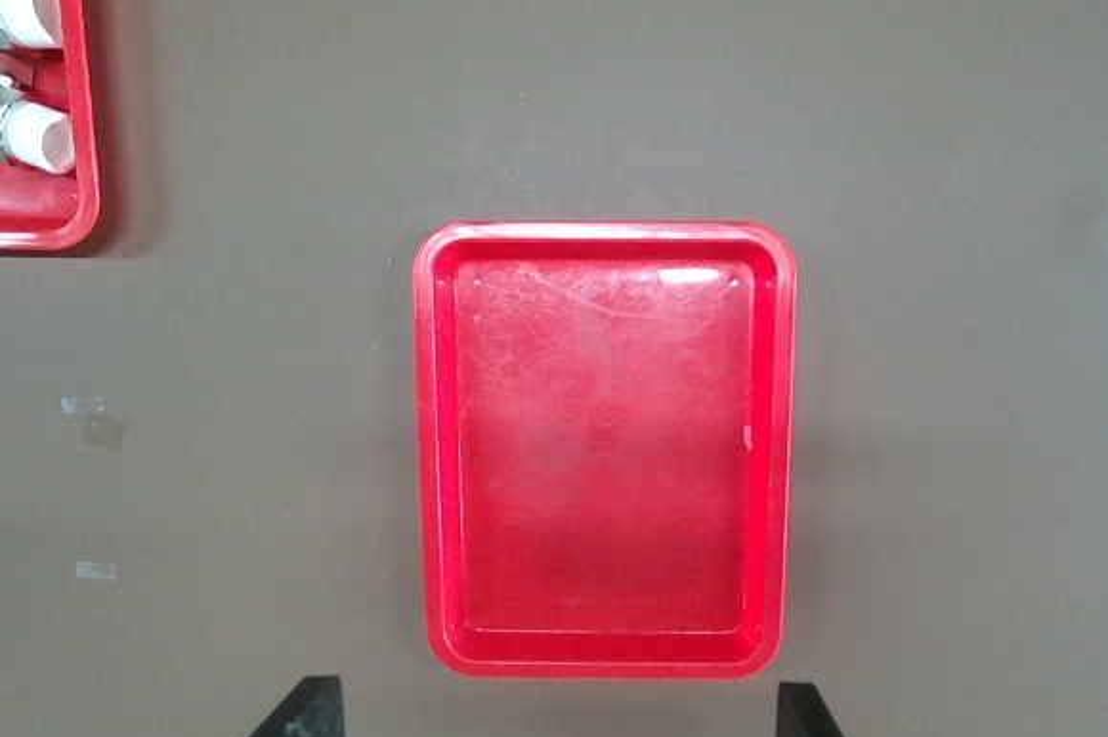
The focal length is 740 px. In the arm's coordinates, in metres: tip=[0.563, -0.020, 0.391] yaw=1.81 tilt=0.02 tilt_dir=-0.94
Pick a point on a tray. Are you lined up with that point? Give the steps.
Tray: at (604, 363)
Going straight down, the gripper lands at: (608, 442)
Offset right in the image ≈ -0.002 m
Offset up in the image ≈ 0.059 m
Image right, in the arm's axes = (cos(yaw), sin(yaw)) = (cos(1.81), sin(1.81)) = (-0.237, 0.972)
Image up, in the arm's axes = (-sin(yaw), cos(yaw)) = (-0.972, -0.237)
Move = offset right · image right + offset up · image up = -0.002 · (-0.237, 0.972) + 0.059 · (-0.972, -0.237) = (-0.057, -0.016) m
New position = tip + move = (0.563, -0.020) + (-0.057, -0.016) = (0.506, -0.036) m
Distance to move = √((-0.057)² + (-0.016)²) = 0.059 m
Lined up (within 0.02 m)? 0.059 ≥ 0.02, so no
